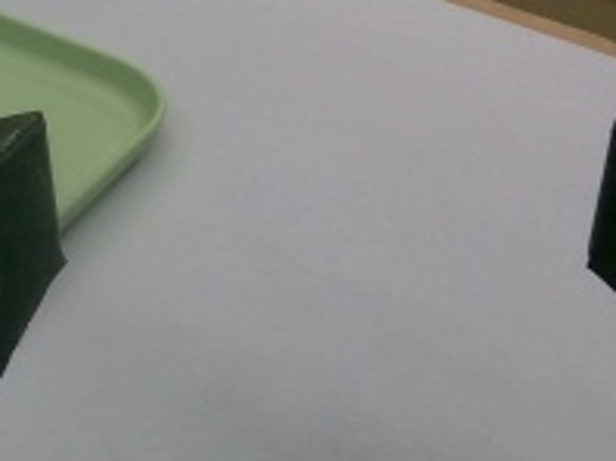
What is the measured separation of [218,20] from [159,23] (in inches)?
1.21

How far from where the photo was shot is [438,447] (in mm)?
166

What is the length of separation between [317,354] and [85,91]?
13.6 cm

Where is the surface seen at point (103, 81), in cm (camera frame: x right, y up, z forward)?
(-7.6, 5.6, 24.6)

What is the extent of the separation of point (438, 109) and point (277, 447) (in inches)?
7.43

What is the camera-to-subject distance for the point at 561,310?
0.704 ft

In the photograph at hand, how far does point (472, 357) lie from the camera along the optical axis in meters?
0.191

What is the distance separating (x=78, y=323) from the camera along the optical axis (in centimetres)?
17.0

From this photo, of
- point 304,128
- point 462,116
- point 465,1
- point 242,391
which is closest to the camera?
point 242,391

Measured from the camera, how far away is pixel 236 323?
0.595 feet

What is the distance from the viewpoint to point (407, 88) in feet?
1.018

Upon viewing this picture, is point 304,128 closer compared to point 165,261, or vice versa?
point 165,261

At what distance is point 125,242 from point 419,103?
161 millimetres

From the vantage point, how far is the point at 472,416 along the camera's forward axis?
176mm

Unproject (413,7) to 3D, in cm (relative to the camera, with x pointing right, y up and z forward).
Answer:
(6.4, 13.5, 39.8)

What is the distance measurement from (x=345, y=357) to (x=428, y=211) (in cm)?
7.8

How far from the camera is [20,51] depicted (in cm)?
25.1

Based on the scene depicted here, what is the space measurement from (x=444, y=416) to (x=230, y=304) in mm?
62

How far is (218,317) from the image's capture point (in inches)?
7.15

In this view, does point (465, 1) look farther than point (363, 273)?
Yes

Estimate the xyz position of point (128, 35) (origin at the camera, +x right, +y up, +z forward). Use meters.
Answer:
(-0.080, 0.087, 0.292)

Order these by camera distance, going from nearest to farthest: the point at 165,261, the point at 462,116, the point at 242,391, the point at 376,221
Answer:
the point at 242,391 < the point at 165,261 < the point at 376,221 < the point at 462,116

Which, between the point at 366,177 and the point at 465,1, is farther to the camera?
the point at 465,1
